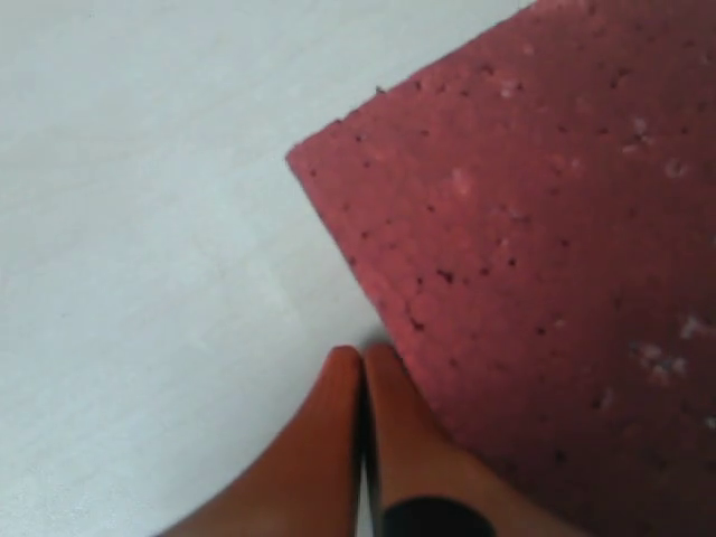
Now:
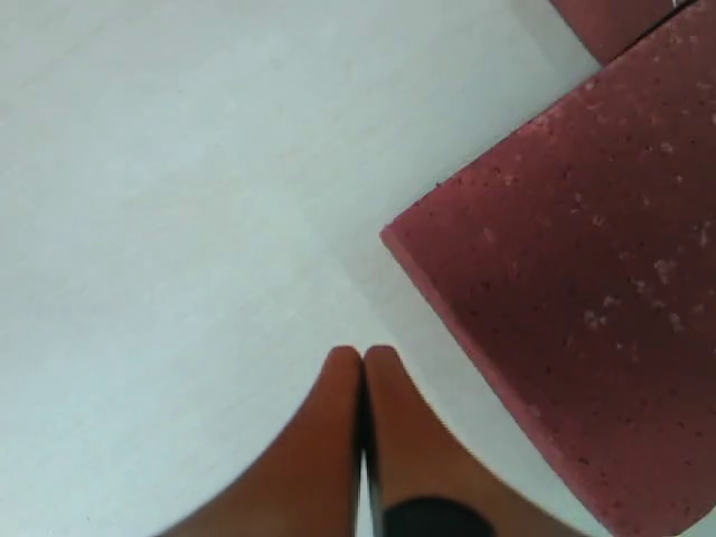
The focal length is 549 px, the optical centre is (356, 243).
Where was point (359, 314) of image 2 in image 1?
[292, 333]
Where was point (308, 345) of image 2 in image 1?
[207, 374]
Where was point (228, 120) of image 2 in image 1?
[136, 38]
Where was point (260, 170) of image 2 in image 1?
[170, 109]
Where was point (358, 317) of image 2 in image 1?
[290, 336]
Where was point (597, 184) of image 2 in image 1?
[700, 102]
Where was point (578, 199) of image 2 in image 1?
[662, 129]
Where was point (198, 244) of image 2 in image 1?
[68, 209]
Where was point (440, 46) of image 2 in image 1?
out of view
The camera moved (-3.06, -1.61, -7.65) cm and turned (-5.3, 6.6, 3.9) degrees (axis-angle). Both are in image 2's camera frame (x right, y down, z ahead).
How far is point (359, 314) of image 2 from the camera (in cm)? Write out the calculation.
Match in image 1: (292, 333)
Lens distortion: small
With the camera's turn undone = (292, 333) rotated by (5.3, -6.6, -3.9) degrees = (232, 289)
Disparity in x = 232 - 359 = -127 px
Pixels from centre = 232 - 356 = -124 px
Depth = (focal length * move right - pixels from centre * move ahead) / disparity = (549 * (-3.06) - (-124) * (-7.65)) / (-127) = (-1679.94 - 948.6) / (-127) = -2628.54 / (-127) = 20.7 cm
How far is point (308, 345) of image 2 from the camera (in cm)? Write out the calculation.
Match in image 1: (207, 374)
Lens distortion: small
With the camera's turn undone = (207, 374) rotated by (5.3, -6.6, -3.9) degrees = (148, 337)
Disparity in x = 148 - 308 = -160 px
Pixels from centre = 148 - 356 = -208 px
Depth = (focal length * move right - pixels from centre * move ahead) / disparity = (549 * (-3.06) - (-208) * (-7.65)) / (-160) = (-1679.94 - 1591.2) / (-160) = -3271.14 / (-160) = 20.4 cm
